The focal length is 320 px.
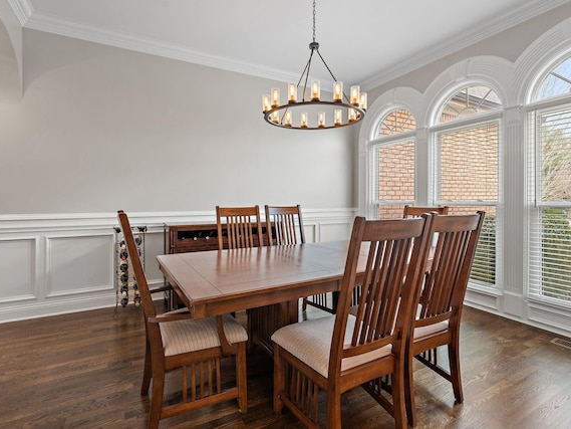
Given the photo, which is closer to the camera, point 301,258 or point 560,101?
point 301,258

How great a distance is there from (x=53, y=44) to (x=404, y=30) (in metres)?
3.49

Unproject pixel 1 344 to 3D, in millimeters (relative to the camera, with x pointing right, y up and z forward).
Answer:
(-2205, -1005, 2449)

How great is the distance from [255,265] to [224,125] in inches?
101

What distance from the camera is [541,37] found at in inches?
110

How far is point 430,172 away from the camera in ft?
12.6

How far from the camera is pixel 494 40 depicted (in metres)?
3.17

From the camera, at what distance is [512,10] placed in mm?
2934

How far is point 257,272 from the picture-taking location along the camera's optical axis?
1.70 metres

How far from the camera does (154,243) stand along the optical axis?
3526mm

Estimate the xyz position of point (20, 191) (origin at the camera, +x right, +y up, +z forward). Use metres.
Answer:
(-2.49, 0.22, 2.96)

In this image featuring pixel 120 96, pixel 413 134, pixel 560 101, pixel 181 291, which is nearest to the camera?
pixel 181 291

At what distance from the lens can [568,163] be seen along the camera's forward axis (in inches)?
107

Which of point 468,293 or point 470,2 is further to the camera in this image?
point 468,293

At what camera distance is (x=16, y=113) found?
115 inches

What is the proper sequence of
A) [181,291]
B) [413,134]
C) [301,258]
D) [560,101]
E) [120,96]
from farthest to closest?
1. [413,134]
2. [120,96]
3. [560,101]
4. [301,258]
5. [181,291]

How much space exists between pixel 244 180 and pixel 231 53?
4.90 feet

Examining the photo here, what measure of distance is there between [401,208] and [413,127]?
1.07m

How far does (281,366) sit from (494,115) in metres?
3.14

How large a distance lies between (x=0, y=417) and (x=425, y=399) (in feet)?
7.40

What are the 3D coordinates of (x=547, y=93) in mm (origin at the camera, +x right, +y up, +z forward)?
(2313, 1063, 2843)

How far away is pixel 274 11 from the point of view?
2906 millimetres

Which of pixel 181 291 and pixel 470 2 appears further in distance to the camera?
pixel 470 2
